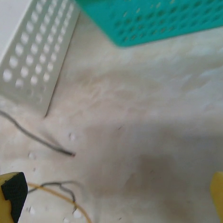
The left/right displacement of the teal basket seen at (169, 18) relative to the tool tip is 5.4 cm right.
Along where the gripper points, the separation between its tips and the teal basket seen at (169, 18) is 14.3 cm.
